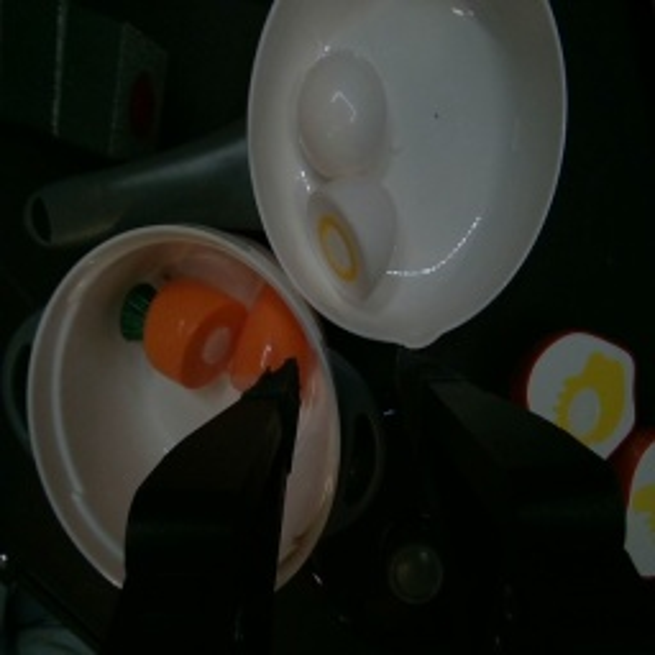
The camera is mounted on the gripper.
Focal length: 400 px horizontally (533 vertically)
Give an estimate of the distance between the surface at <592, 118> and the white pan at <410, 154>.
8.3 cm

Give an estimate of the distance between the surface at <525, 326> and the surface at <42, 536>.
27.5 cm

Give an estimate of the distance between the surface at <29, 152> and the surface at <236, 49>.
10.8 cm

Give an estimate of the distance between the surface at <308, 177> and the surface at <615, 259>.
14.5 cm

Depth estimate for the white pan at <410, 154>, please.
17.4 cm

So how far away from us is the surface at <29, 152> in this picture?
19.2 cm

